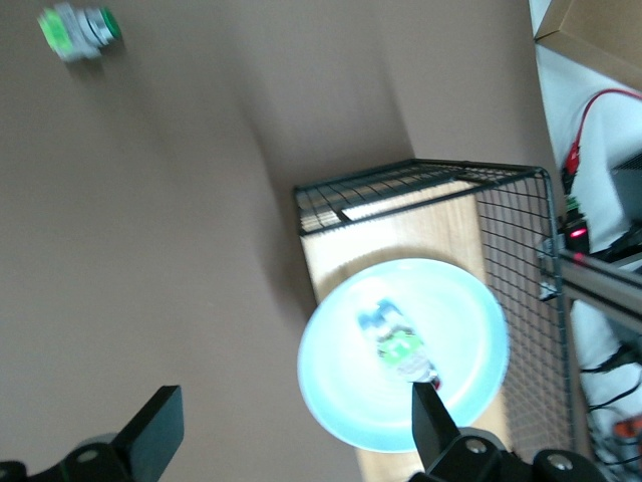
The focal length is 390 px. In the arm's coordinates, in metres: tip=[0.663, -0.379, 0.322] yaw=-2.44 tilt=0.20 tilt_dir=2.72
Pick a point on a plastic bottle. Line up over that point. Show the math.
Plastic bottle: at (398, 344)
Going straight down, the gripper lands at: (292, 225)
Offset right in the picture ≈ 0.083 m
Offset up in the picture ≈ -0.060 m
Picture right, in the arm's axes = (cos(yaw), sin(yaw)) = (cos(-2.44), sin(-2.44)) = (-0.764, -0.645)
Picture up, in the arm's axes = (-sin(yaw), cos(yaw)) = (0.645, -0.764)
Move = offset right × picture right + offset up × picture up = 0.083 × (-0.764, -0.645) + (-0.060) × (0.645, -0.764) = (-0.102, -0.008) m
Target = tip + move = (0.663, -0.379) + (-0.102, -0.008) = (0.561, -0.387) m
Distance to move = √((-0.102)² + (-0.008)²) = 0.102 m
Lined up before moving (within 0.02 m)? 0.102 ≥ 0.02, so no
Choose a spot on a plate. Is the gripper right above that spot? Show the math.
Plate: at (346, 367)
Going straight down, the gripper lands at: (292, 225)
Offset right in the picture ≈ 0.042 m
Offset up in the picture ≈ -0.091 m
Picture right, in the arm's axes = (cos(yaw), sin(yaw)) = (cos(-2.44), sin(-2.44)) = (-0.764, -0.645)
Picture up, in the arm's axes = (-sin(yaw), cos(yaw)) = (0.645, -0.764)
Move = offset right × picture right + offset up × picture up = 0.042 × (-0.764, -0.645) + (-0.091) × (0.645, -0.764) = (-0.091, 0.042) m
Target = tip + move = (0.663, -0.379) + (-0.091, 0.042) = (0.572, -0.337) m
Distance to move = √((-0.091)² + 0.042²) = 0.100 m
Lined up (within 0.02 m)? 0.100 ≥ 0.02, so no
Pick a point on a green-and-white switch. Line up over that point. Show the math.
Green-and-white switch: at (78, 30)
Going straight down, the gripper lands at: (292, 225)
Offset right in the picture ≈ -0.207 m
Offset up in the picture ≈ 0.213 m
Picture right, in the arm's axes = (cos(yaw), sin(yaw)) = (cos(-2.44), sin(-2.44)) = (-0.764, -0.645)
Picture up, in the arm's axes = (-sin(yaw), cos(yaw)) = (0.645, -0.764)
Move = offset right × picture right + offset up × picture up = -0.207 × (-0.764, -0.645) + 0.213 × (0.645, -0.764) = (0.296, -0.029) m
Target = tip + move = (0.663, -0.379) + (0.296, -0.029) = (0.959, -0.408) m
Distance to move = √(0.296² + (-0.029)²) = 0.297 m
Lined up before moving (within 0.02 m)? 0.297 ≥ 0.02, so no
